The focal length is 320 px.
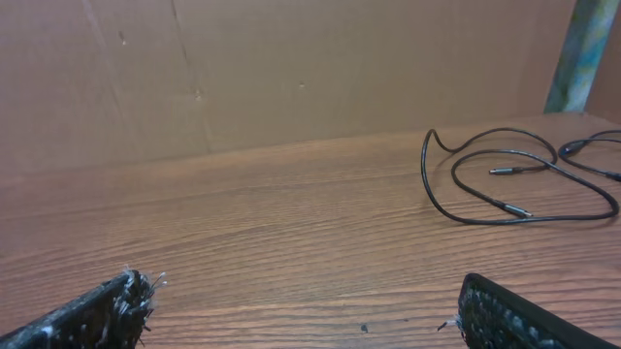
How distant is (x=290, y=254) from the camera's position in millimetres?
352

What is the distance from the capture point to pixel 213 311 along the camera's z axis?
11.66 inches

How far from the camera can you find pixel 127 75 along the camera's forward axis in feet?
1.825

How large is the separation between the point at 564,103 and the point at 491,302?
28.43 inches

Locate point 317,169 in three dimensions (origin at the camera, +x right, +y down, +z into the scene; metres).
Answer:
(0.017, -0.007, 0.521)

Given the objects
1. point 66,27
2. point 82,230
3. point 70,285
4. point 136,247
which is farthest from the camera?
point 66,27

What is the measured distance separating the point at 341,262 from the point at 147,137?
474 mm

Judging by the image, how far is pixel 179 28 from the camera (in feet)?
1.723

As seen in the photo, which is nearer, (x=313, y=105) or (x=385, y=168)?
(x=385, y=168)

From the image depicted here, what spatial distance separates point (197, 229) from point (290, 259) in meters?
0.144

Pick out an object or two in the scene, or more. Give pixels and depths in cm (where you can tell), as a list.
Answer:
- cables (514,179)
- brown cardboard wall (291,68): 56.2 cm
- greenish post (582,48): 56.7 cm

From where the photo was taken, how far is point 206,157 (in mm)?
612

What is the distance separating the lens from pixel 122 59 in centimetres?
54.4

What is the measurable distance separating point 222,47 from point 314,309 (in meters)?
0.454

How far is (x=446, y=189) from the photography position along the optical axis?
0.429 meters

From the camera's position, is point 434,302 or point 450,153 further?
point 450,153

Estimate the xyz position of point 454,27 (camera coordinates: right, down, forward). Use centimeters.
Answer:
(25.4, -25.2, 54.1)

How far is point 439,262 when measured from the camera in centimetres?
31.8
